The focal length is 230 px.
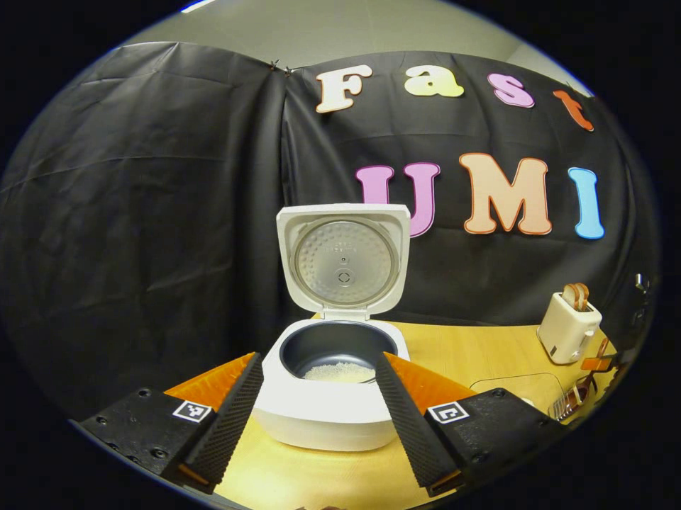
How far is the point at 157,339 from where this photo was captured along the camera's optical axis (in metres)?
0.391

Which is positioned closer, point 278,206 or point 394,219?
point 394,219

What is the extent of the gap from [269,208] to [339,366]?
1.998 feet

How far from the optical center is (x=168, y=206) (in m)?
0.432

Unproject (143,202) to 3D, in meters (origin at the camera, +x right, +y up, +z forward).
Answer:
(-0.454, 0.145, 0.366)

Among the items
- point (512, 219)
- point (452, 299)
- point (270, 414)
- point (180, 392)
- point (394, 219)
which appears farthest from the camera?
point (452, 299)

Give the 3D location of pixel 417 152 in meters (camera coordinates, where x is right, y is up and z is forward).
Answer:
(0.256, 0.378, 0.639)

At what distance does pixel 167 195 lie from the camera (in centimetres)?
42.3

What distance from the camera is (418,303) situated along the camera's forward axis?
737 millimetres

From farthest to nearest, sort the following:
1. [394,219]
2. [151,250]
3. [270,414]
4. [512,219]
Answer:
[512,219], [151,250], [394,219], [270,414]

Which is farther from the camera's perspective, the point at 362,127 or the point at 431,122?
the point at 362,127

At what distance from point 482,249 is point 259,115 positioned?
0.962 metres

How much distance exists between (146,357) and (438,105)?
1210 mm

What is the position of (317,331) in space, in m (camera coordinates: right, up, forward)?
(-0.041, -0.161, 0.398)

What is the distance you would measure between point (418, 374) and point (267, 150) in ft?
2.818

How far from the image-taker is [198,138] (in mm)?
476

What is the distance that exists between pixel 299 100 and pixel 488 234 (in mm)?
954

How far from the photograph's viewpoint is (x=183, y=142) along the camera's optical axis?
0.433 meters

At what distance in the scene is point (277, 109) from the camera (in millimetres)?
726

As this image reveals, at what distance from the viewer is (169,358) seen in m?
0.408

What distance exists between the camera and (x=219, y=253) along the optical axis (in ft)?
1.927

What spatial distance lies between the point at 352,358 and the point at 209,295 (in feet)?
1.427

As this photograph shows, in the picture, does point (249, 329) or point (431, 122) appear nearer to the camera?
point (431, 122)
